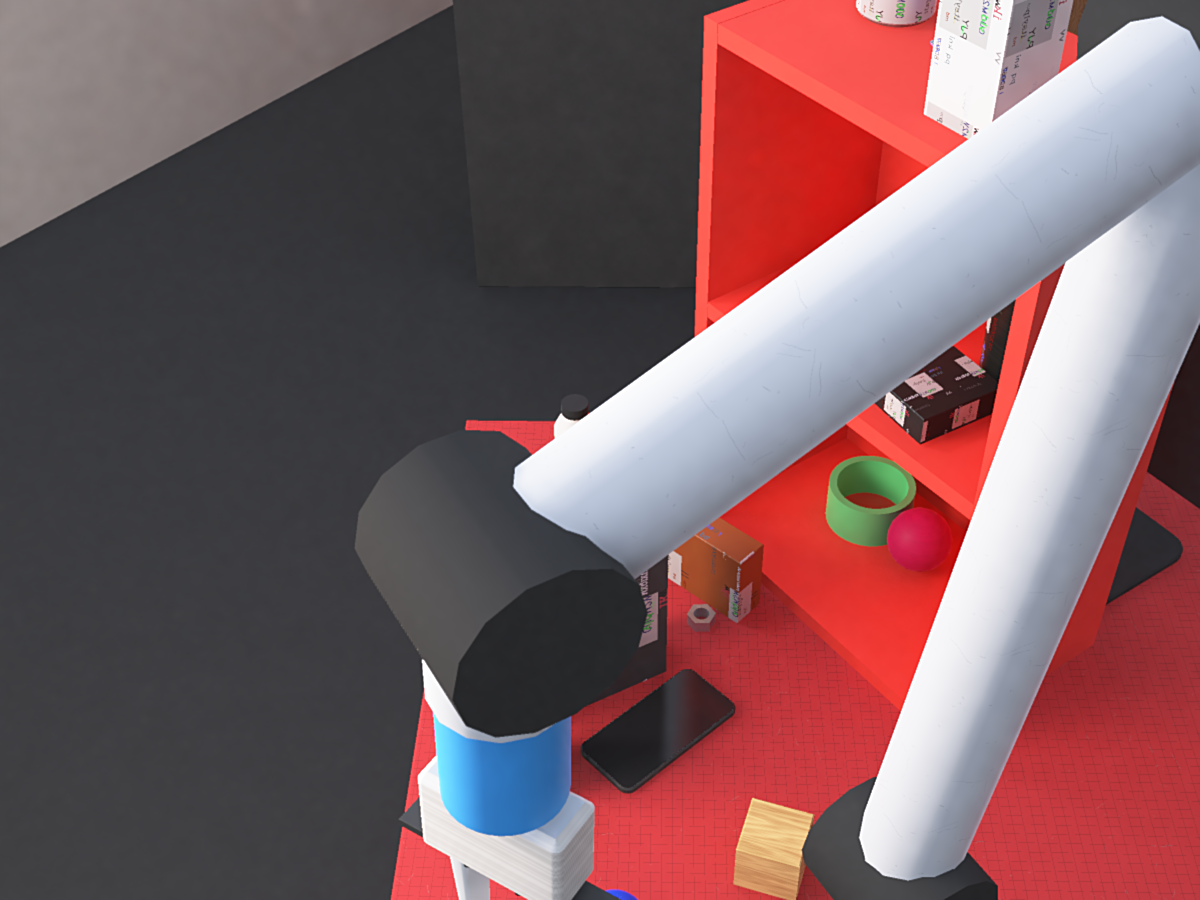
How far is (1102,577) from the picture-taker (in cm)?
143.1

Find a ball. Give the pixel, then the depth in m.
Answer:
[919,539], 1.526 m

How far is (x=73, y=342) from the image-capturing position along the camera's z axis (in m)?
3.229

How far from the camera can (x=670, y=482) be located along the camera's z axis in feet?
2.175

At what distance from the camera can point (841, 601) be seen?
1.540m

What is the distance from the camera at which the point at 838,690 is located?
147.6 centimetres

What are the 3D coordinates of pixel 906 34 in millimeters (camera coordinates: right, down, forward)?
(253, -343, 1234)

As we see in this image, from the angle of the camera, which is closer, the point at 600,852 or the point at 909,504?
the point at 600,852

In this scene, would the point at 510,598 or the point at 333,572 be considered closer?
the point at 510,598

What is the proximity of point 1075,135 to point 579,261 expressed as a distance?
2.645m

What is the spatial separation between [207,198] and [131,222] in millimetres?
192

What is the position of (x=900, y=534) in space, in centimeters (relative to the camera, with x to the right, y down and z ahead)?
(30.9, 8.7, 153.6)

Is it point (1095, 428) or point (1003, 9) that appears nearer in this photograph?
point (1095, 428)

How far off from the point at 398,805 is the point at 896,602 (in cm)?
107.8

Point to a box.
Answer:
[941, 397]

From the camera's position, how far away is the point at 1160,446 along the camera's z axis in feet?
4.787

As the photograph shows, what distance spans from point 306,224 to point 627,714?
236.9 cm

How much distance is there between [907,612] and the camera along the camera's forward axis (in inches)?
60.14

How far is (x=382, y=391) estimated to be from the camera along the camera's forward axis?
308.5 cm
